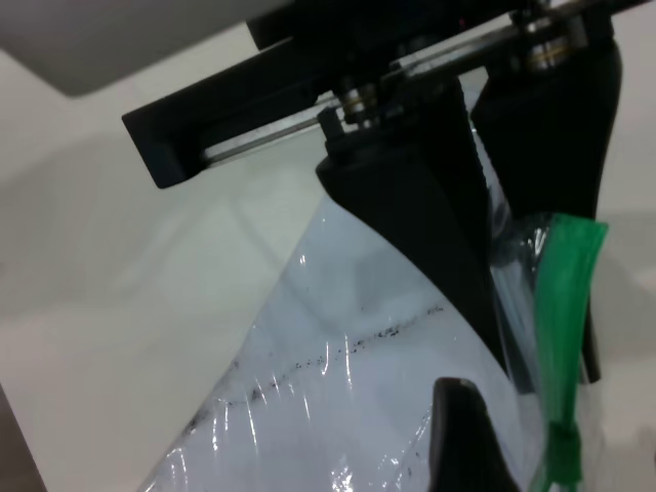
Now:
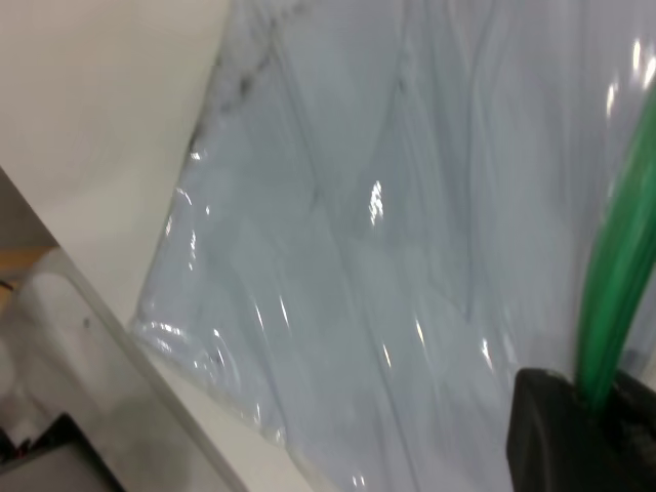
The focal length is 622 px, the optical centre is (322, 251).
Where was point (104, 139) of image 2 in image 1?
[129, 439]
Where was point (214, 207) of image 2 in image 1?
out of view
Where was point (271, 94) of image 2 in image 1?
[286, 416]
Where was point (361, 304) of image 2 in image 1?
out of view
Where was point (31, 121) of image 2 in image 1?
[66, 414]
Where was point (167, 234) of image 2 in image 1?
out of view
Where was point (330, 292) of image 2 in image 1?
out of view
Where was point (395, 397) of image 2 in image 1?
out of view
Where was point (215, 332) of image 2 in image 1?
out of view
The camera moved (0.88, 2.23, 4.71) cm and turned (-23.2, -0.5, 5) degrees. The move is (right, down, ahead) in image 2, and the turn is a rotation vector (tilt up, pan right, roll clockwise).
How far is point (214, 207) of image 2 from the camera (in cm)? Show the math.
Match in image 1: out of view, so can't triangulate
Estimated depth ~ 28.5 cm
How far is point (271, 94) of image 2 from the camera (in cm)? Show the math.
Match in image 1: (286, 416)
Lens distortion: small
Without the rotation = (286, 416) rotated by (23.2, 0.5, -5) degrees = (296, 162)
Parallax in y = 162 - 94 = 68 px
Pixels from centre = 162 - 251 = -89 px
Depth = (focal length * move down - pixels from centre * move ahead) / parallax = (622 * 2.23 - (-89) * 4.71) / 68 = (1387.06 - (-419.19)) / 68 = 1806.25 / 68 = 26.6 cm
